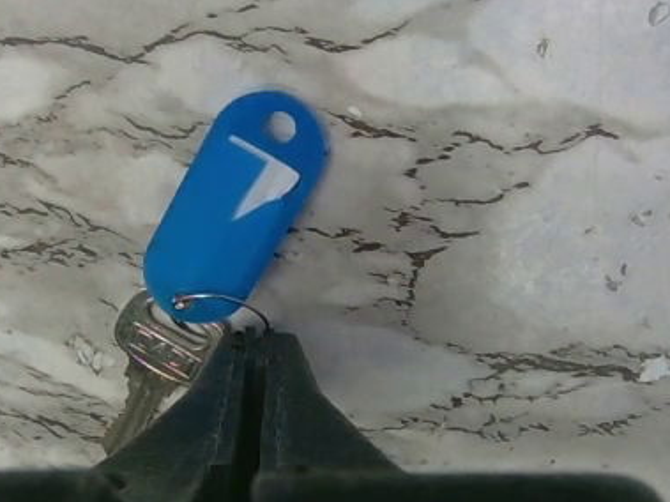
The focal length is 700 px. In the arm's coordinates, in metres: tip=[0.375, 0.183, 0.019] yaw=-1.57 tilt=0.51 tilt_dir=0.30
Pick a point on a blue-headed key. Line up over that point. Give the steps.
Blue-headed key: pixel (255, 172)
Spot straight below the gripper: (269, 342)
Offset right in the picture ≈ -0.001 m
Offset up in the picture ≈ 0.040 m
Picture right, in the arm's axes = (cos(yaw), sin(yaw)) = (cos(-1.57), sin(-1.57)) = (0.001, -1.000)
Picture up, in the arm's axes = (-sin(yaw), cos(yaw)) = (1.000, 0.001)
Move = offset right × picture right + offset up × picture up = -0.001 × (0.001, -1.000) + 0.040 × (1.000, 0.001) = (0.040, 0.001) m
Target = tip + move = (0.375, 0.183) + (0.040, 0.001) = (0.415, 0.184) m
Length of the move = √(0.040² + 0.001²) = 0.040 m
Already lined up (within 0.02 m)? 0.040 ≥ 0.02, so no
